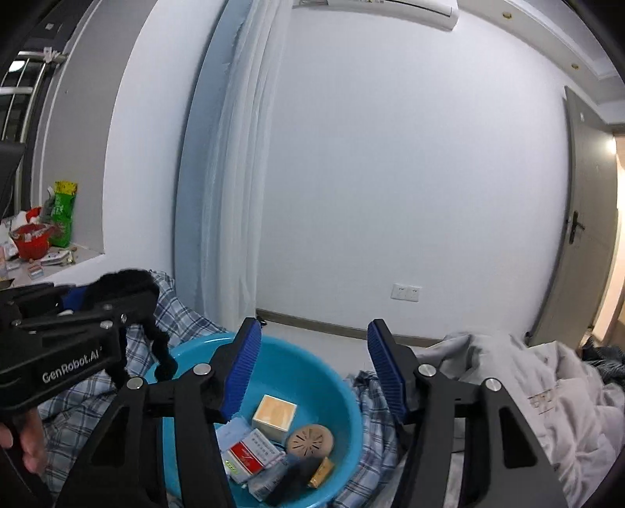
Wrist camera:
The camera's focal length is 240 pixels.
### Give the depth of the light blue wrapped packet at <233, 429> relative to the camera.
11.7 in, roughly.

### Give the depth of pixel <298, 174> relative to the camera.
45.3 in, roughly.

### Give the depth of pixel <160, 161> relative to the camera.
24.6 in, roughly.

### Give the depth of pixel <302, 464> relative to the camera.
10.4 in, roughly.

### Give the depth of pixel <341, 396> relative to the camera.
13.8 in, roughly.

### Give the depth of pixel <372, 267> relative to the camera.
48.0 in, roughly.

